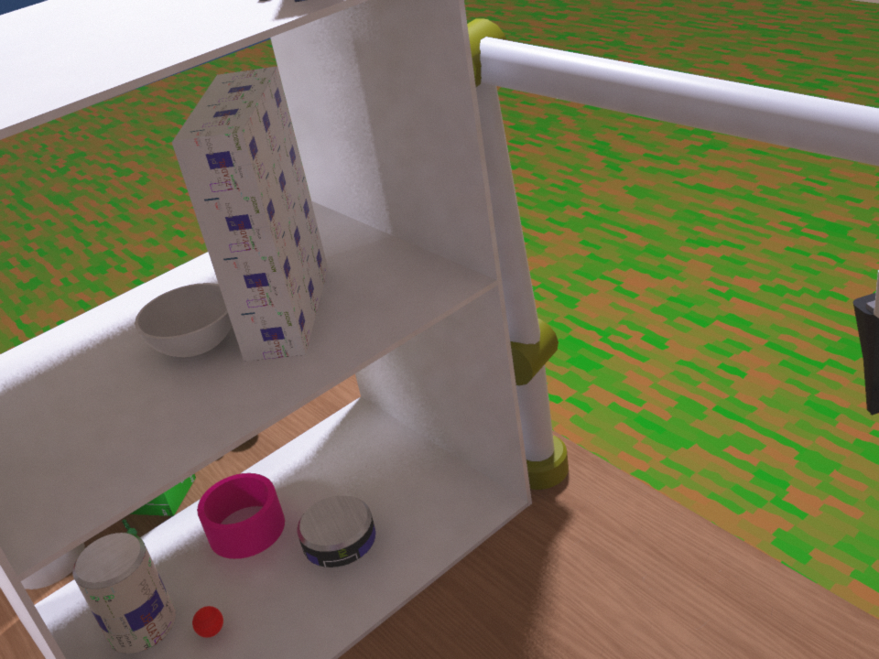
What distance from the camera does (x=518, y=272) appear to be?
38.06 inches

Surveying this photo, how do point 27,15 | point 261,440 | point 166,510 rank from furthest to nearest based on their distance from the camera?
point 261,440 → point 166,510 → point 27,15

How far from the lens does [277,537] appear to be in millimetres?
1102

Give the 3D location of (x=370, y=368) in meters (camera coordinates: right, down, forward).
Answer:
(-0.090, 0.051, 1.239)

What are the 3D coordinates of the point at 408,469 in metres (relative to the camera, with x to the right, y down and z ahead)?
(-0.038, 0.173, 1.166)

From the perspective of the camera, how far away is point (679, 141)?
12.589 ft

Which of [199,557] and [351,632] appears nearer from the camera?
[351,632]

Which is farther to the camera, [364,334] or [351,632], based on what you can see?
[351,632]

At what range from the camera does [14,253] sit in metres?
3.92

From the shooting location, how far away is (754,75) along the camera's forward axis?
4293 mm

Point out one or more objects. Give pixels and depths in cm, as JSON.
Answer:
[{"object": "can", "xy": [124, 592], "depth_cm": 94.5}, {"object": "box", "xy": [255, 211], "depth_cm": 78.4}]

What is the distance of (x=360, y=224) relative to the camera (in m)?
1.07

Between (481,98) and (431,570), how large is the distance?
501mm

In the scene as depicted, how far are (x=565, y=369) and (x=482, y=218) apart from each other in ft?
6.07

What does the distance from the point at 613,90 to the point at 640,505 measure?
19.49 inches

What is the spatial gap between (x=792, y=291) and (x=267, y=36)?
247.8 centimetres

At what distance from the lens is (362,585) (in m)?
1.02

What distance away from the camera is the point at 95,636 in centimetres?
102.2
